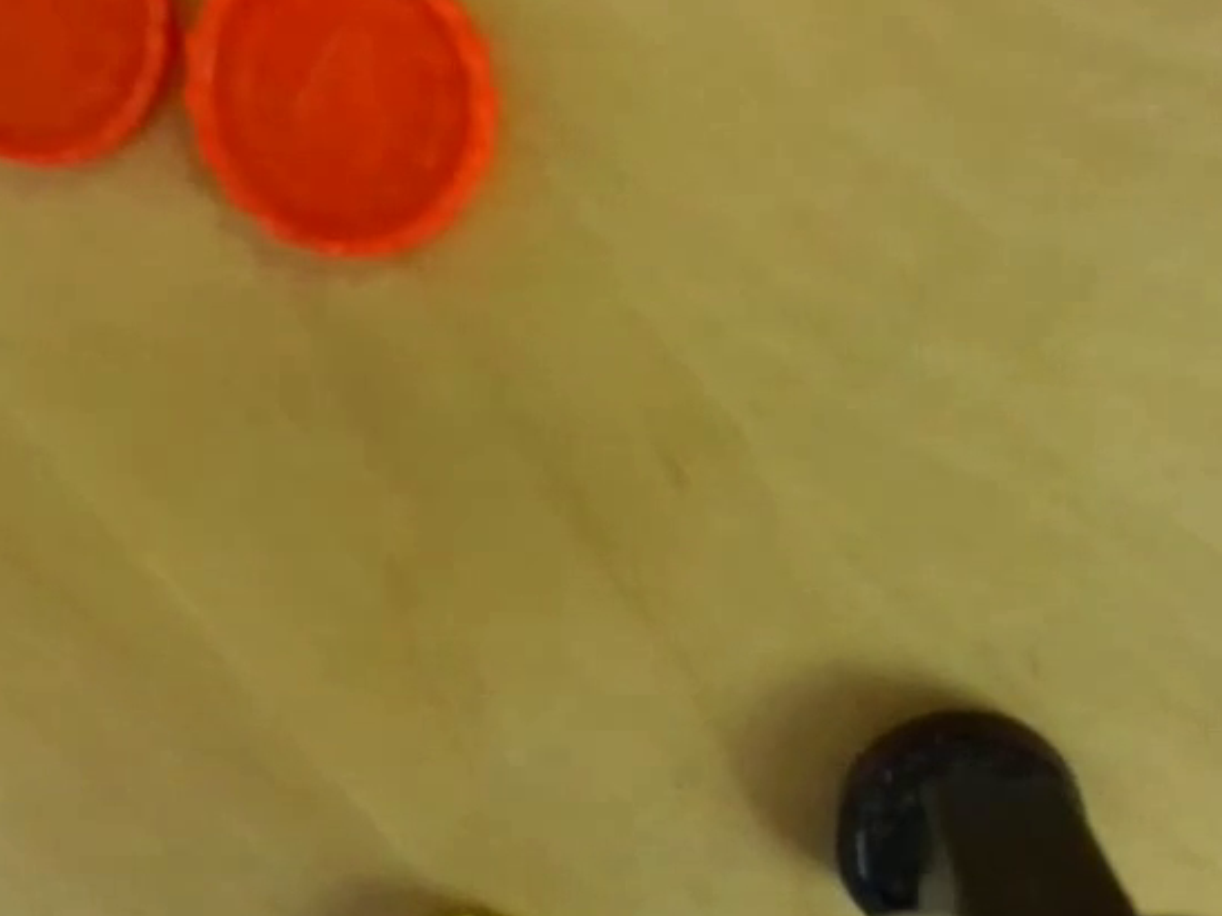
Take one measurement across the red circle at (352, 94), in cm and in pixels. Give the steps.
Actual span ~ 3.2 cm
Edge pixels: (188, 94), (494, 94)
Apparent span = 494 - 188 = 306 px
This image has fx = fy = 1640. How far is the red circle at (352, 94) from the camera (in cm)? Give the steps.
Distance = focal length * actual span / apparent span = 1640 * 3.2 / 306 = 17.2 cm
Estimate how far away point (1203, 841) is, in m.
0.20
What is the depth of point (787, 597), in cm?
19.6
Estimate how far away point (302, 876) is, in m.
0.22
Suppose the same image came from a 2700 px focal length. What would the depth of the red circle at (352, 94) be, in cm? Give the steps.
Distance = focal length * actual span / apparent span = 2700 * 3.2 / 306 = 28.2 cm
